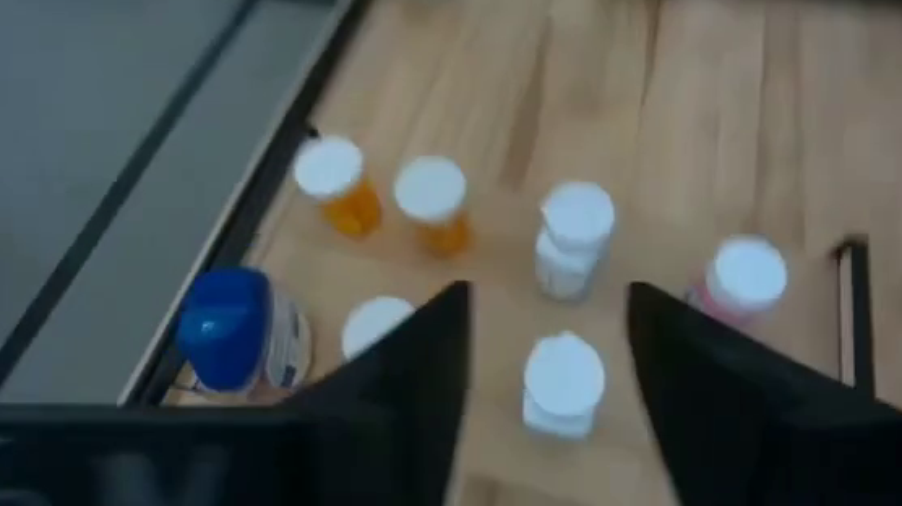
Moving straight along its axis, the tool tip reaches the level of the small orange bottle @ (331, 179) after 231 millimetres.
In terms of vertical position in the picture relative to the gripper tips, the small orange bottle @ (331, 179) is further up.
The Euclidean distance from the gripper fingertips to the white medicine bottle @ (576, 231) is 195 millimetres.
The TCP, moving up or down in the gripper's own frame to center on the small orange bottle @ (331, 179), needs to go 36 millimetres down.
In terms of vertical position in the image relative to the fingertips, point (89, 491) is further down.
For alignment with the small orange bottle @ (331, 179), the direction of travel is left.
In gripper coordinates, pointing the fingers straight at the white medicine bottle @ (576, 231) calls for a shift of 28 millimetres right and 55 millimetres down.
